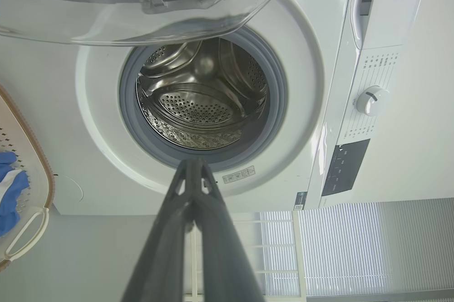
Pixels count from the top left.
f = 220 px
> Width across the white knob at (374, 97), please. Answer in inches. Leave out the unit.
2.3
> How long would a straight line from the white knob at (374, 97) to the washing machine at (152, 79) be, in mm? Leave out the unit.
671
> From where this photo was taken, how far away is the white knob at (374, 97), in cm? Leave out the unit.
42.5
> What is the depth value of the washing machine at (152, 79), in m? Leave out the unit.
0.821
